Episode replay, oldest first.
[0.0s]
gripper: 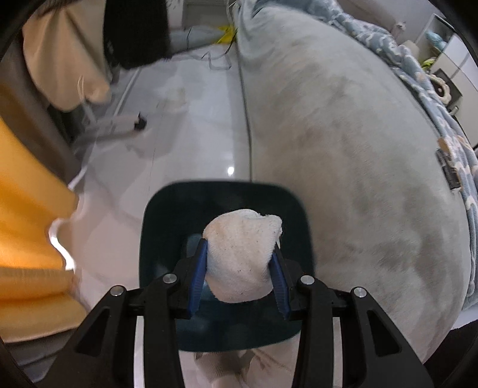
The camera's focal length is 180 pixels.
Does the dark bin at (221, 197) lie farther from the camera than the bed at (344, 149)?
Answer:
Yes.
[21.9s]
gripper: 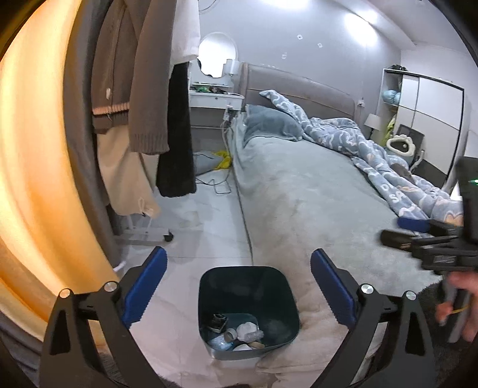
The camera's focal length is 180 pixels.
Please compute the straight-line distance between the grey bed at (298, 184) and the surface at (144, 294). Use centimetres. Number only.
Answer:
55.5
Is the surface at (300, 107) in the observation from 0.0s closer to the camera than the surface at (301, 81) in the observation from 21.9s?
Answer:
Yes.
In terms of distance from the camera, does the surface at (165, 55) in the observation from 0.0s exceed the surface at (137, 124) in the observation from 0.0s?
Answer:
No.
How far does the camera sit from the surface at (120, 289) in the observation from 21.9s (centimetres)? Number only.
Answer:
6.4
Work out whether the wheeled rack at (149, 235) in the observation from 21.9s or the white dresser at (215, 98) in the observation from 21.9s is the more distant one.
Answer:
white dresser
